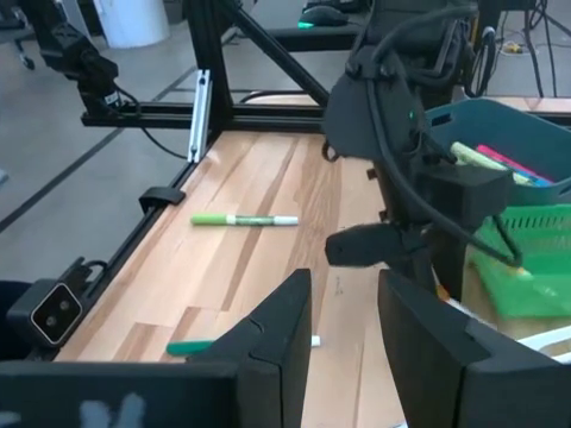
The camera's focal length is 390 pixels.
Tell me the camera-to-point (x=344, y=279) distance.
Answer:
0.394 metres.
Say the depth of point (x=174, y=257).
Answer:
0.443 metres.
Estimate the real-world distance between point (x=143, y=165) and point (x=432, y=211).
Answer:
2.164 metres.
